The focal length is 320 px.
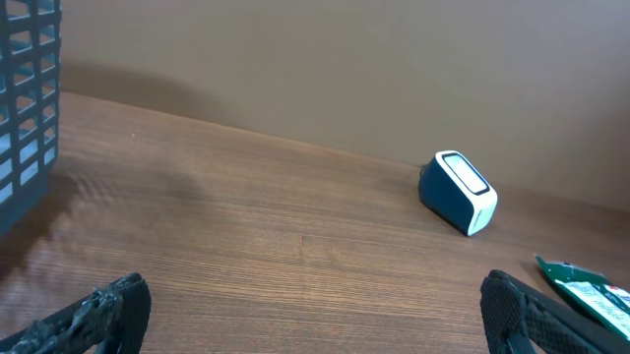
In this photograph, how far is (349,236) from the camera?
413mm

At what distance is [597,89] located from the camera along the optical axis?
63.4 cm

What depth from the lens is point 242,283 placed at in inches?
12.00

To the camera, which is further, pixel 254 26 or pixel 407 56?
pixel 407 56

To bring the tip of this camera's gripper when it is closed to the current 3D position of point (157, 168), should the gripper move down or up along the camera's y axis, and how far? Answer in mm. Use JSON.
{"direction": "up", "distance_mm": 46}

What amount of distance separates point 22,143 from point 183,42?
0.32 meters

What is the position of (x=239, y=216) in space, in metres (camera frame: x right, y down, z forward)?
(-0.091, 0.047, 0.389)

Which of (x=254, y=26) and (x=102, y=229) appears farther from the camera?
(x=254, y=26)

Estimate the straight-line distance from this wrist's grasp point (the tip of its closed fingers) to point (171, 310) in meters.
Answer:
0.22

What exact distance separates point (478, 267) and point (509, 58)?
0.40 metres

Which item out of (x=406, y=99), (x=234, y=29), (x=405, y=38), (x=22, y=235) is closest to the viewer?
(x=22, y=235)

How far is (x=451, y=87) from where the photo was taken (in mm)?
604

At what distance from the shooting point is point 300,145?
0.62 m

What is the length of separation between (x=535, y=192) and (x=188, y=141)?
776 mm

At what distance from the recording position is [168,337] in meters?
0.24

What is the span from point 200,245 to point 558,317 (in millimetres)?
317

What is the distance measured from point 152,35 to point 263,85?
19.1 centimetres

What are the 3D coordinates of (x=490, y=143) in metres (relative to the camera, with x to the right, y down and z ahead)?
(0.377, -0.075, 0.679)

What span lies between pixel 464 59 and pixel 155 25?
1.745 ft

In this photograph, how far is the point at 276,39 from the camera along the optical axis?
1.744 feet

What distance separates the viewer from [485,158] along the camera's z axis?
0.70m

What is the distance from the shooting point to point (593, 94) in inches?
25.21

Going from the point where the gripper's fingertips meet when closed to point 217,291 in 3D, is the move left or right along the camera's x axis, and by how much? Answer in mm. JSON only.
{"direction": "left", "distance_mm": 88}

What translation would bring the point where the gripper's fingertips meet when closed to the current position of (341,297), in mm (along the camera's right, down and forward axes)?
(28, 87, 228)

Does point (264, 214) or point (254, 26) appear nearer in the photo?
point (264, 214)

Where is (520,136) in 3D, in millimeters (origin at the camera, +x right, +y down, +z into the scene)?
(439, -90, 676)

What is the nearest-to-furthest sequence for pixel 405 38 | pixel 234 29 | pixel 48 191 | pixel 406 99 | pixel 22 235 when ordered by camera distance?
pixel 22 235 → pixel 48 191 → pixel 234 29 → pixel 405 38 → pixel 406 99
